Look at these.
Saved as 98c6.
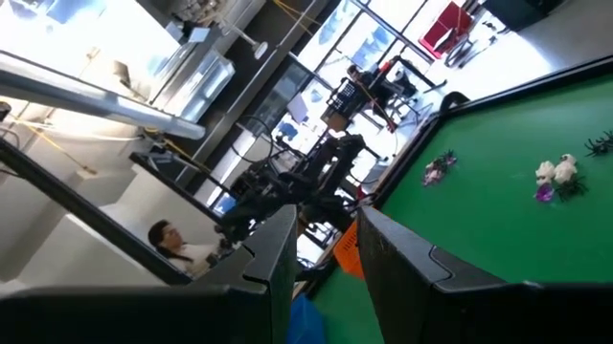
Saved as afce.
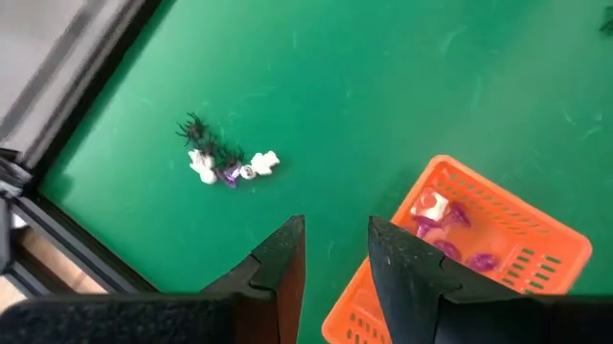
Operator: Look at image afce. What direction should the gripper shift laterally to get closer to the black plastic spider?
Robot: left
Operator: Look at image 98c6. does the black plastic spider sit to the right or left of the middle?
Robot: right
